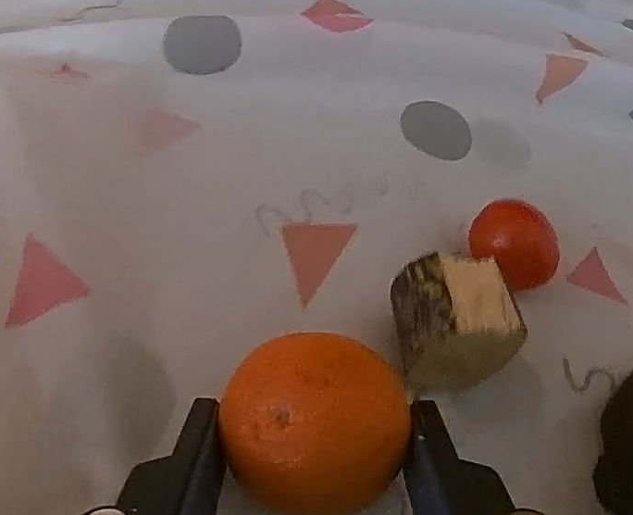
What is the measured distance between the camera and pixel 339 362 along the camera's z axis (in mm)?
107

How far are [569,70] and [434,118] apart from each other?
0.079 m

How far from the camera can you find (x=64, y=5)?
0.799 feet

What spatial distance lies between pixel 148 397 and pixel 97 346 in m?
0.019

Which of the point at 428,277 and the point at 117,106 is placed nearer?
the point at 428,277

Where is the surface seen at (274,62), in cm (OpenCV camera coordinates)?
(-1.7, -7.8, 21.9)

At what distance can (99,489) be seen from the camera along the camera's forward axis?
0.113m

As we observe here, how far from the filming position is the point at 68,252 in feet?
0.488

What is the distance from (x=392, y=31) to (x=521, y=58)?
0.063 m

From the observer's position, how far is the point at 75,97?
192 millimetres

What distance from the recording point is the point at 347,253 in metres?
0.176

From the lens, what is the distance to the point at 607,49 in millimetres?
315

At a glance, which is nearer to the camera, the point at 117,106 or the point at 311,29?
the point at 117,106

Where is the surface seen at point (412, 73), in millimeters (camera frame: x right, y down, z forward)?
(41, -78, 232)

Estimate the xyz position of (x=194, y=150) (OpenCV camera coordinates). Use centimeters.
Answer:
(-4.2, -3.7, 19.1)

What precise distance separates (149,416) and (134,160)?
0.298 feet

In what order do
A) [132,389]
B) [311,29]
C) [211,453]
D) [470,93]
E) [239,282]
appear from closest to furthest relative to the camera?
[211,453] < [132,389] < [239,282] < [311,29] < [470,93]

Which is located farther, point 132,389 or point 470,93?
point 470,93

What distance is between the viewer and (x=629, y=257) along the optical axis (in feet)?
0.661

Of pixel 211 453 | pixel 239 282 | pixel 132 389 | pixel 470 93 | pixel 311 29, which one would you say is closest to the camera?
pixel 211 453

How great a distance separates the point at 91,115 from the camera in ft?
0.621

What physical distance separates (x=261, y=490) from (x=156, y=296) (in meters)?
0.068

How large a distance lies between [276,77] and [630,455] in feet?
0.606
